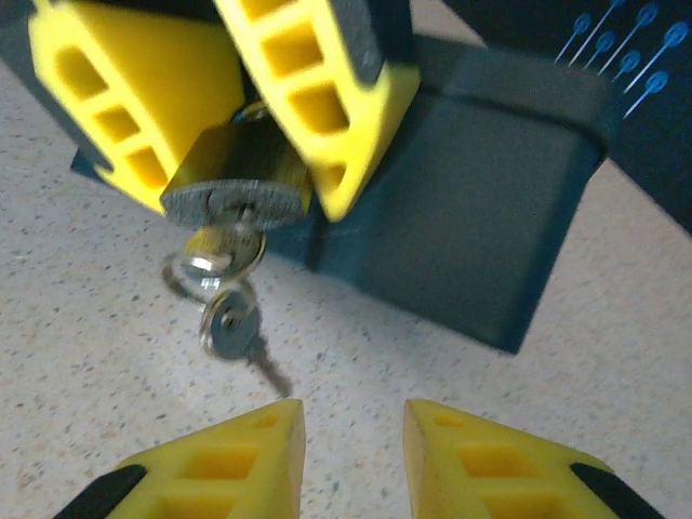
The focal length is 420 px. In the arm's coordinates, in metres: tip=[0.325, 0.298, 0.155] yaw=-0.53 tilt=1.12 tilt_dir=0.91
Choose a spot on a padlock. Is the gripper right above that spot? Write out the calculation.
Padlock: pixel (233, 178)
Where the gripper would land: (276, 507)
Gap right in the picture ~ -0.033 m
Gap up in the picture ~ 0.038 m
Picture right, in the arm's axes = (cos(yaw), sin(yaw)) = (cos(-0.53), sin(-0.53)) = (0.863, -0.506)
Picture up, in the arm's axes = (-sin(yaw), cos(yaw)) = (0.506, 0.863)
Move = gap right * picture right + gap up * picture up = -0.033 * (0.863, -0.506) + 0.038 * (0.506, 0.863) = (-0.009, 0.049) m
New position = tip + move = (0.325, 0.298) + (-0.009, 0.049) = (0.316, 0.347) m
Distance to move = sqrt((-0.009)**2 + 0.049**2) = 0.050 m
Lined up (within 0.02 m)? 0.050 >= 0.02, so no
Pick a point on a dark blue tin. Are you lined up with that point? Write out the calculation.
Dark blue tin: pixel (476, 207)
Where the gripper would land: (276, 507)
Gap right in the picture ~ 0.028 m
Gap up in the picture ~ 0.050 m
Picture right, in the arm's axes = (cos(yaw), sin(yaw)) = (cos(-0.53), sin(-0.53)) = (0.863, -0.506)
Picture up, in the arm's axes = (-sin(yaw), cos(yaw)) = (0.506, 0.863)
Move = gap right * picture right + gap up * picture up = 0.028 * (0.863, -0.506) + 0.050 * (0.506, 0.863) = (0.049, 0.029) m
New position = tip + move = (0.325, 0.298) + (0.049, 0.029) = (0.374, 0.327) m
Distance to move = sqrt(0.049**2 + 0.029**2) = 0.057 m
Lined up (within 0.02 m)? 0.057 >= 0.02, so no
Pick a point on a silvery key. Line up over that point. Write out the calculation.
Silvery key: pixel (222, 254)
Where the gripper would land: (276, 507)
Gap right in the picture ~ -0.032 m
Gap up in the picture ~ 0.024 m
Picture right, in the arm's axes = (cos(yaw), sin(yaw)) = (cos(-0.53), sin(-0.53)) = (0.863, -0.506)
Picture up, in the arm's axes = (-sin(yaw), cos(yaw)) = (0.506, 0.863)
Move = gap right * picture right + gap up * picture up = -0.032 * (0.863, -0.506) + 0.024 * (0.506, 0.863) = (-0.015, 0.037) m
New position = tip + move = (0.325, 0.298) + (-0.015, 0.037) = (0.310, 0.335) m
Distance to move = sqrt((-0.015)**2 + 0.037**2) = 0.040 m
Lined up already (within 0.02 m)? 0.040 >= 0.02, so no
